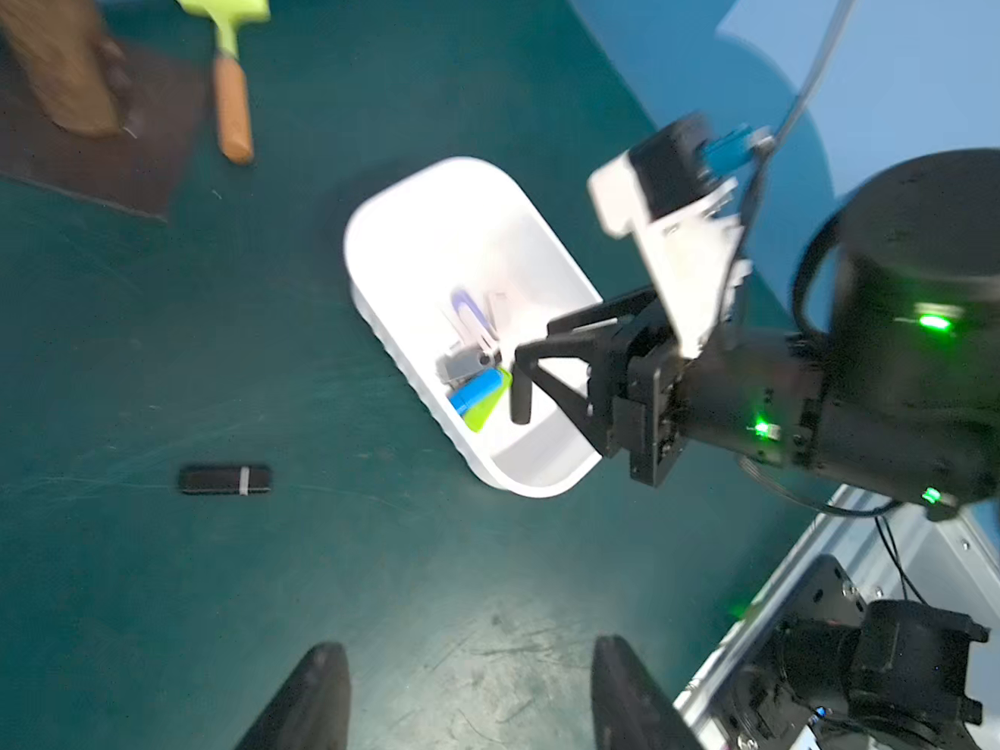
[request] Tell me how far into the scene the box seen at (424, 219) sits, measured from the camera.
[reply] 17.5 inches
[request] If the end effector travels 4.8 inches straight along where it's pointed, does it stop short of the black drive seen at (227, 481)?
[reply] yes
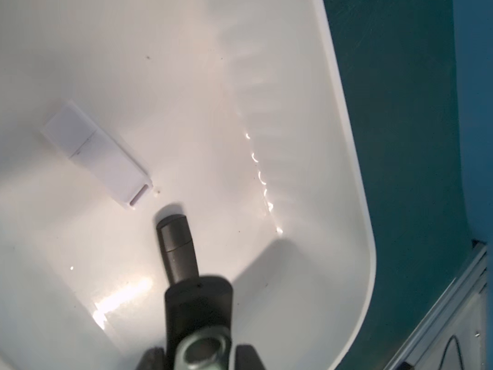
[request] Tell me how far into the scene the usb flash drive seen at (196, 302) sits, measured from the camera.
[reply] 3.2 inches
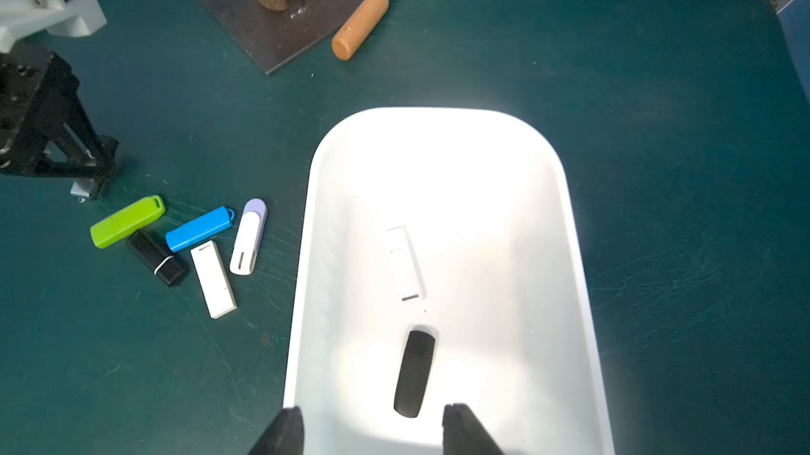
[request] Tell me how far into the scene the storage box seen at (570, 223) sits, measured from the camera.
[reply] 8.0 inches
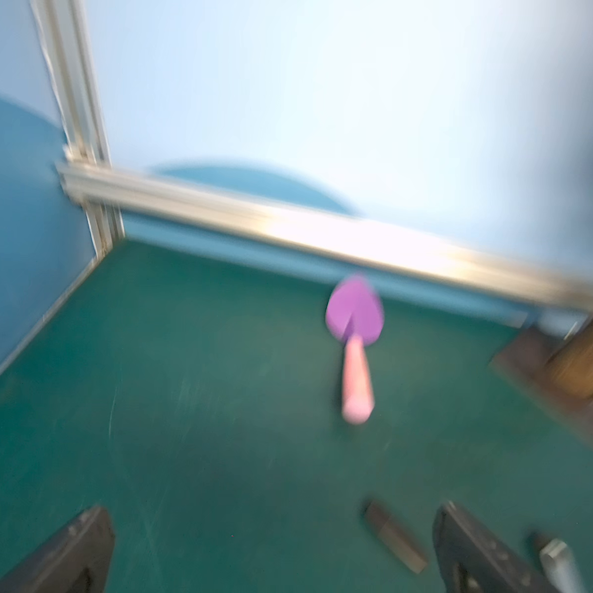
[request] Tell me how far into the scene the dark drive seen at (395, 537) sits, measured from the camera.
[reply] 9.8 inches
